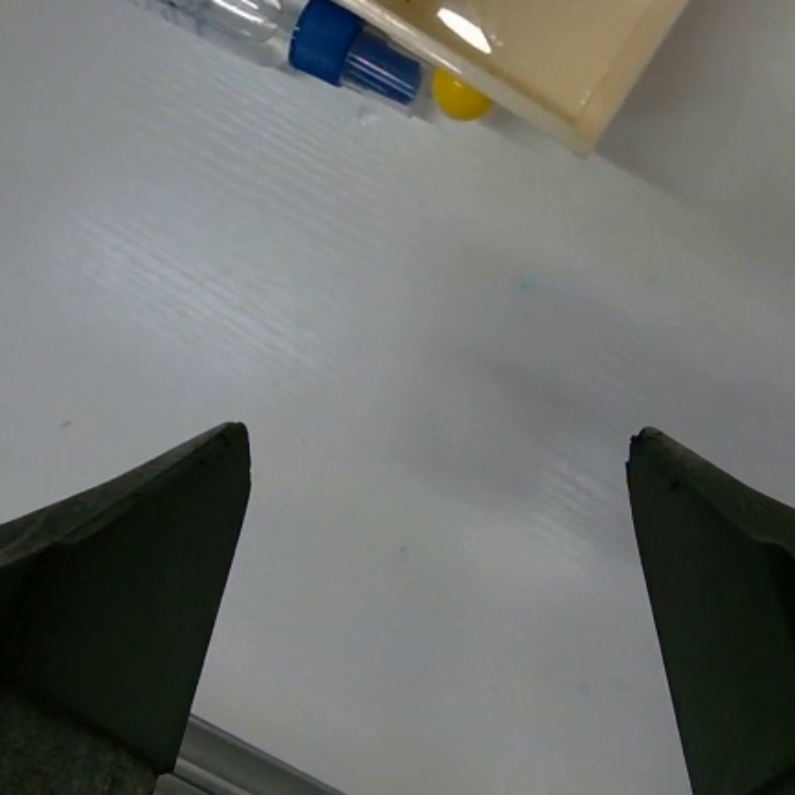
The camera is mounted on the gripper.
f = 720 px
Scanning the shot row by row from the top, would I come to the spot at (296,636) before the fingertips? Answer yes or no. No.
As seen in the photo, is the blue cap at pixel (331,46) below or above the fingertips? The blue cap at pixel (331,46) appears above the fingertips in the photo.
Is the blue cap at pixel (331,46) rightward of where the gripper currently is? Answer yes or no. No.
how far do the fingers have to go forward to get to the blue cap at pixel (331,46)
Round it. About 12 cm along the axis.
